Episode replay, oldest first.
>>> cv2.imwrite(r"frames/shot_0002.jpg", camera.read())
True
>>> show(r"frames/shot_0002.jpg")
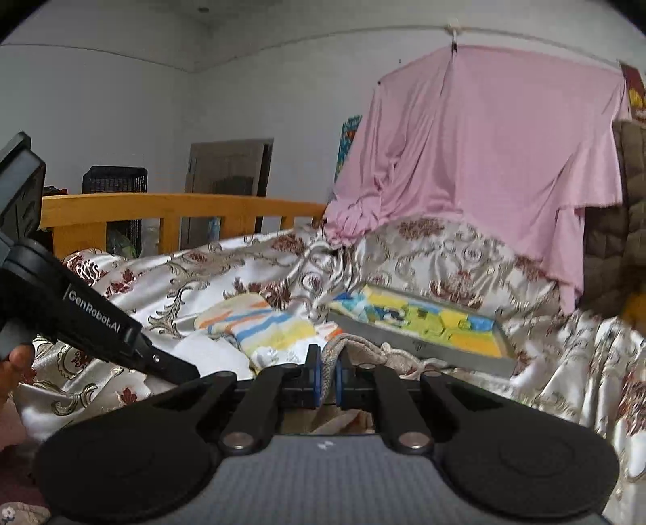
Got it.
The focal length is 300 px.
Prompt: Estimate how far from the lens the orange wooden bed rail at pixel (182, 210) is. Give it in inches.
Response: 24.8 in.

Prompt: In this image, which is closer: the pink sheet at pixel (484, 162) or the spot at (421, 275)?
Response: The spot at (421, 275).

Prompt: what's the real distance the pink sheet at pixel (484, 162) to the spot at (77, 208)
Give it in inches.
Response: 52.7 in.

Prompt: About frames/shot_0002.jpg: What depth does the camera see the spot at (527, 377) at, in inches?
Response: 16.6 in.

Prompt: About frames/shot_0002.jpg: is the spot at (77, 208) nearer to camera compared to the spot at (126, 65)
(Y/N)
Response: Y.

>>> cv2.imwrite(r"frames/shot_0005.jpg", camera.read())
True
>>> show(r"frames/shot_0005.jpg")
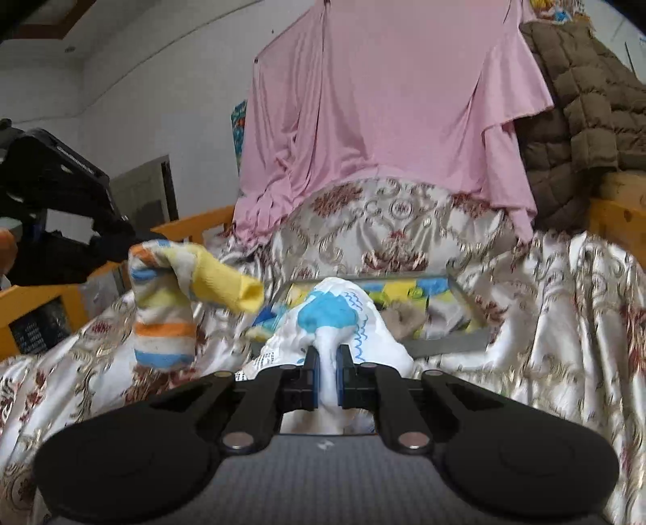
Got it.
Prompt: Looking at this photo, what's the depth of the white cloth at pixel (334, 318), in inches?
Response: 5.5 in.

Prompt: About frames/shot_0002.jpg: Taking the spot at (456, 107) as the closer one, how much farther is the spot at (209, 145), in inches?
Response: 35.6 in.

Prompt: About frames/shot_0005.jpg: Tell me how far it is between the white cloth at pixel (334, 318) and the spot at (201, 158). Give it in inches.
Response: 60.9 in.

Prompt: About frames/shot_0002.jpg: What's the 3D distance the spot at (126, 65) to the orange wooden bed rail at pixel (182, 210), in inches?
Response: 86.4 in.

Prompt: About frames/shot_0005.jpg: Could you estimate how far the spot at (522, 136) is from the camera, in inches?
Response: 25.3 in.

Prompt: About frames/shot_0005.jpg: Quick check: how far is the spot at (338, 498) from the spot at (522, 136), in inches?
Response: 36.7 in.

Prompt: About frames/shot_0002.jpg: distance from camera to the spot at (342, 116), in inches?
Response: 56.1 in.

